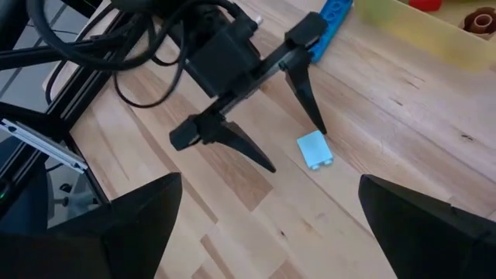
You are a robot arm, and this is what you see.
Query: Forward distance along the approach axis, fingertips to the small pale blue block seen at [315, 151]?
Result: 19.2cm
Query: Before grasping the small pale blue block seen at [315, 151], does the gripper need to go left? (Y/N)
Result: N
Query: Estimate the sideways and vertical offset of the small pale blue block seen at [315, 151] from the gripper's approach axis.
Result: right by 7.1cm / down by 6.6cm
